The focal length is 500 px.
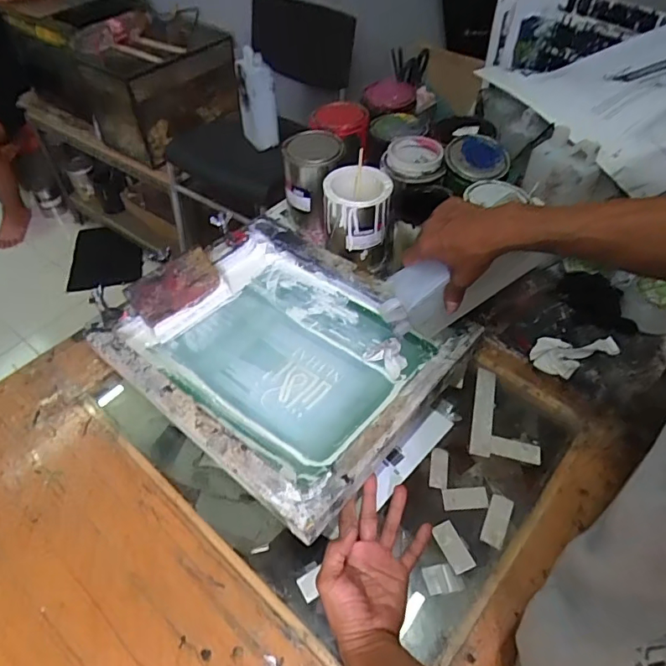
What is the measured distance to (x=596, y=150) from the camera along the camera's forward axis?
0.758m

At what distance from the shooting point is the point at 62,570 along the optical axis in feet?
1.850

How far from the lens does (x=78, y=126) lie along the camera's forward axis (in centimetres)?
184.3

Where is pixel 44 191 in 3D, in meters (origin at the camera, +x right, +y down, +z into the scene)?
(-1.242, -0.607, 2.161)

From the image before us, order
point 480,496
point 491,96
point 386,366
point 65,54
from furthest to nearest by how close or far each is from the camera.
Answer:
point 65,54, point 491,96, point 386,366, point 480,496

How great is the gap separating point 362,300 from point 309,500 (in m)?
0.346

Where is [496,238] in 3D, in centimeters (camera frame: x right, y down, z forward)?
(17.5, -10.1, 53.8)

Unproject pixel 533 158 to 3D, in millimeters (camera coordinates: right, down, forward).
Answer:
(321, -280, 804)

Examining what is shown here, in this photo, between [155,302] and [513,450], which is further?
[155,302]

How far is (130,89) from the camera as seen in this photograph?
5.079 feet

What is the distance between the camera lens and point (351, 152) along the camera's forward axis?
880 mm

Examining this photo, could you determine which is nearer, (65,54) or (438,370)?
(438,370)

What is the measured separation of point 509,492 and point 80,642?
0.507m

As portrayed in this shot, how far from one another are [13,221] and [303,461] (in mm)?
2216

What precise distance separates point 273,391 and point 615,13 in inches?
33.22

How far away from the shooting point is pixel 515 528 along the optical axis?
0.597 m

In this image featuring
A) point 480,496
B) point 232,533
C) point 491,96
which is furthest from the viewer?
point 232,533

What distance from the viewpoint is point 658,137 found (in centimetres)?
74.9

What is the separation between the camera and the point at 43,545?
583mm

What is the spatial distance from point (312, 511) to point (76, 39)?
5.908 ft

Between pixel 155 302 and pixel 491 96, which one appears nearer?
pixel 155 302

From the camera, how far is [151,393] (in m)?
0.649

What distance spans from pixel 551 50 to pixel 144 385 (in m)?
0.920
